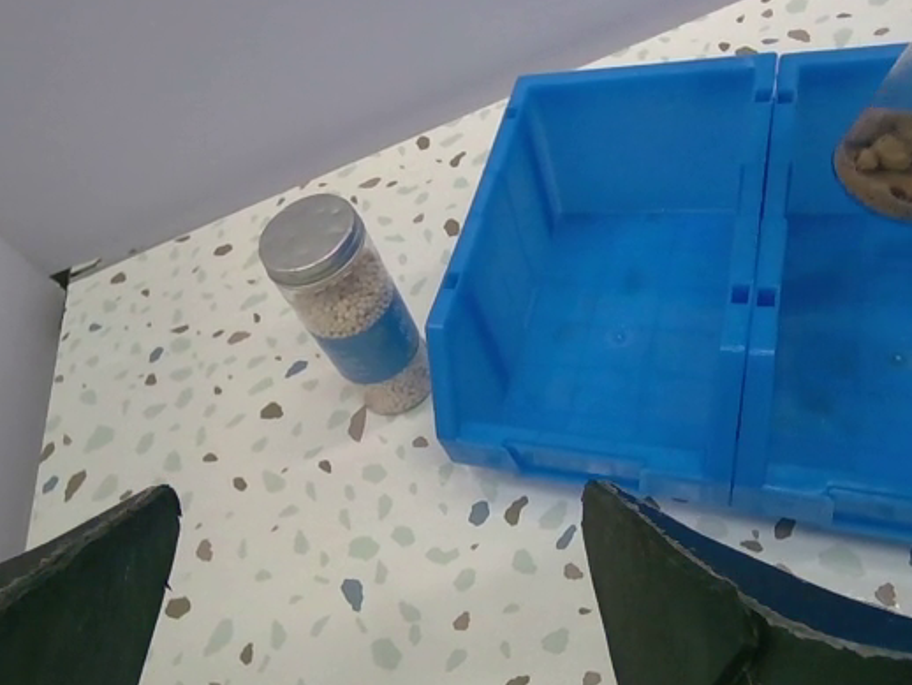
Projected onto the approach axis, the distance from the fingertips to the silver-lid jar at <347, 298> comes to 21 centimetres.
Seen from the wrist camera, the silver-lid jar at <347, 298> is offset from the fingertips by 3 centimetres left.
